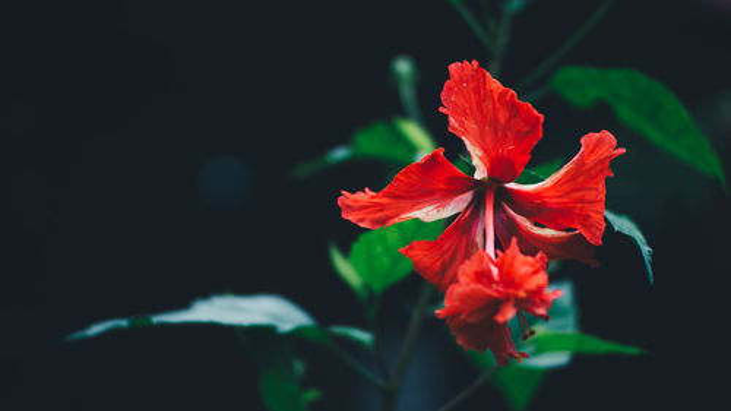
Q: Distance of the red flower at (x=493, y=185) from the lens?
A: around 27.2 cm
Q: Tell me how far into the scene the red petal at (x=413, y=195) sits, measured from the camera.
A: around 26.3 cm
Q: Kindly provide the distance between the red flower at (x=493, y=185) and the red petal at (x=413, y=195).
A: around 3.3 cm
